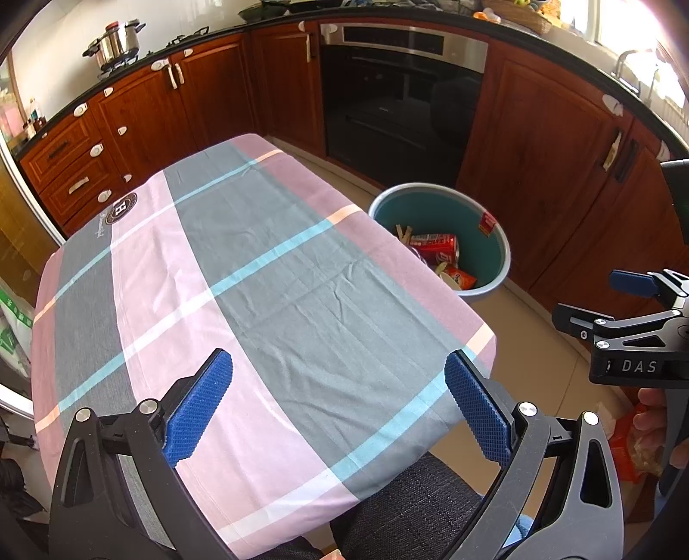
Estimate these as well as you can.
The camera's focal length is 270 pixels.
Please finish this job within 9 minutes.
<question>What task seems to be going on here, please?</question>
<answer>Possibly clearing rubbish off a table</answer>
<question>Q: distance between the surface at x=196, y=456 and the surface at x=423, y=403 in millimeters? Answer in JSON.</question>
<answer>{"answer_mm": 196}</answer>
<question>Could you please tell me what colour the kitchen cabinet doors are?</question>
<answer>The cabinet doors are reddish brown.</answer>
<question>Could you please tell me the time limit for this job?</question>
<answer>The time limit for this job is 9 minutes.</answer>
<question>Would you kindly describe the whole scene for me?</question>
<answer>This is a kitchen with wooden cabinets, a dark countertop and a built-in appliance with a dark front along the back. A table covered with a striped pink and grey cloth fills much of the view, and a round bin holding a red can and other items stands beside it. Black gripper jaws with blue pads reach in from the bottom, and a similar device is partly visible at the right.</answer>
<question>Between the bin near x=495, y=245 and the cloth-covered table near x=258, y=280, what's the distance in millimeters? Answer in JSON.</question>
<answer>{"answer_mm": 368}</answer>
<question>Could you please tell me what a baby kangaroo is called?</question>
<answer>A baby kangaroo is called a joey.</answer>
